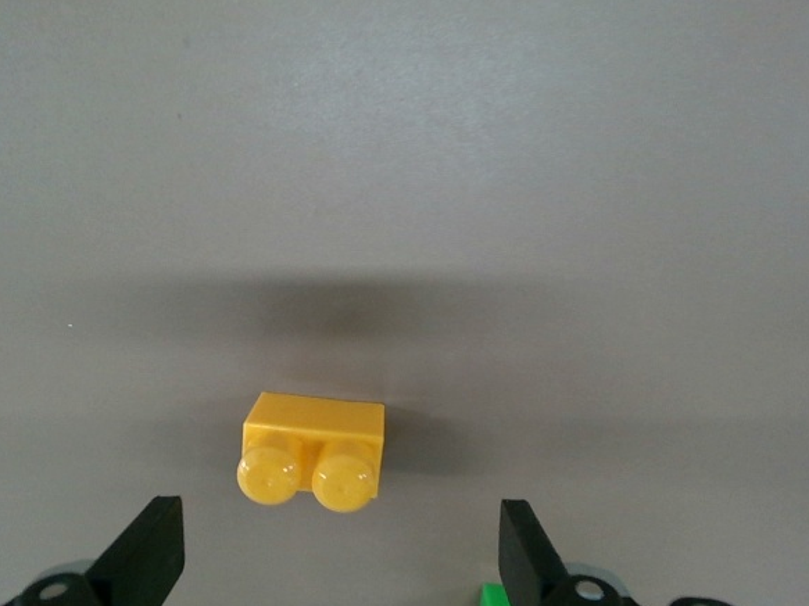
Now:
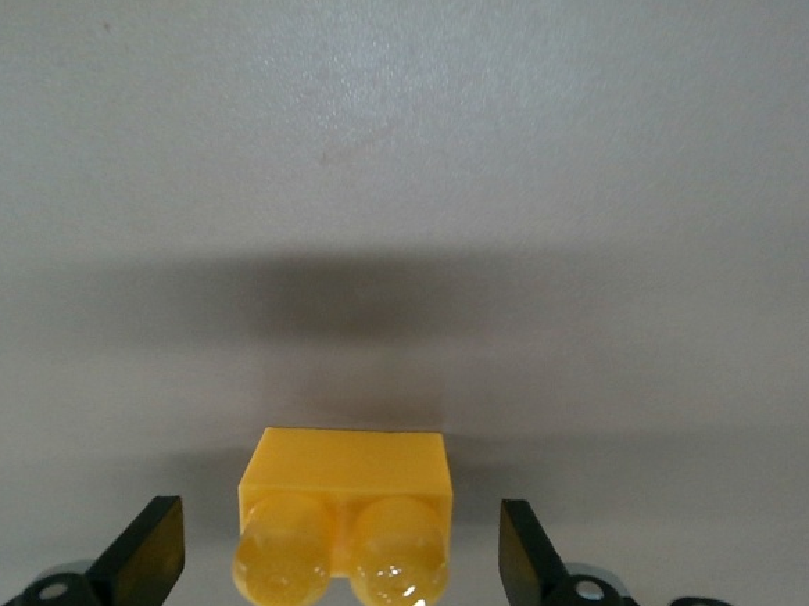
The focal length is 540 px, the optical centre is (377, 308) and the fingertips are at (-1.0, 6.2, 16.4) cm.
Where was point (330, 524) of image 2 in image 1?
[303, 453]
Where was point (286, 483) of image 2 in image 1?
[274, 426]
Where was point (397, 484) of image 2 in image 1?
[349, 432]
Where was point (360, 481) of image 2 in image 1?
[324, 429]
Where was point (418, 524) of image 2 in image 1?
[359, 457]
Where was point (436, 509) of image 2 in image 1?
[373, 448]
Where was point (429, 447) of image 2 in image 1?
[374, 410]
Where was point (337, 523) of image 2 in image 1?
[307, 453]
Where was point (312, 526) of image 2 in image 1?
[291, 453]
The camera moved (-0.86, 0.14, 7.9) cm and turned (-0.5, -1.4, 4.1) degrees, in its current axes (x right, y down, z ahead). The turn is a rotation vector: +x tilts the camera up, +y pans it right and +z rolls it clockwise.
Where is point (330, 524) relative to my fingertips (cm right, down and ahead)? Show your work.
Match in image 1: (303, 453)
Lens distortion: small
With the camera's turn undone = (303, 453) rotated by (0.5, 1.4, -4.1) degrees = (327, 452)
Disparity in y = 452 - 524 = -72 px
Pixels from centre = 452 - 308 = 144 px
Depth = (focal length * move down - pixels from centre * move ahead) / disparity = (540 * 0.14 - 144 * 7.9) / (-72) = (75.6 - 1137.6) / (-72) = -1062 / (-72) = 14.8 cm
Right of the camera = (x - centre x) * depth / focal length = (330 - 377) * 14.8 / 540 = -1.3 cm
Down from the camera = (y - centre y) * depth / focal length = (524 - 308) * 14.8 / 540 = 5.9 cm
Offset = (right, down, depth) - fingertips = (-1.3, 5.9, 14.8) - (-1.0, 6.2, 16.4) = (-0.3, -0.3, -1.6) cm
Between the fingers? yes
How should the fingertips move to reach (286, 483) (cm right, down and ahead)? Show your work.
Match in image 1: (274, 426)
Lens distortion: small
With the camera's turn undone = (274, 426) rotated by (0.5, 1.4, -4.1) degrees = (296, 427)
Disparity in y = 427 - 483 = -56 px
Pixels from centre = 427 - 308 = 119 px
Depth = (focal length * move down - pixels from centre * move ahead) / disparity = (540 * 0.14 - 119 * 7.9) / (-56) = (75.6 - 940.1) / (-56) = -864.5 / (-56) = 15.4 cm
Right of the camera = (x - centre x) * depth / focal length = (286 - 377) * 15.4 / 540 = -2.6 cm
Down from the camera = (y - centre y) * depth / focal length = (483 - 308) * 15.4 / 540 = 5.0 cm
Offset = (right, down, depth) - fingertips = (-2.6, 5.0, 15.4) - (-1.0, 6.2, 16.4) = (-1.6, -1.2, -1.0) cm
Between the fingers? maybe
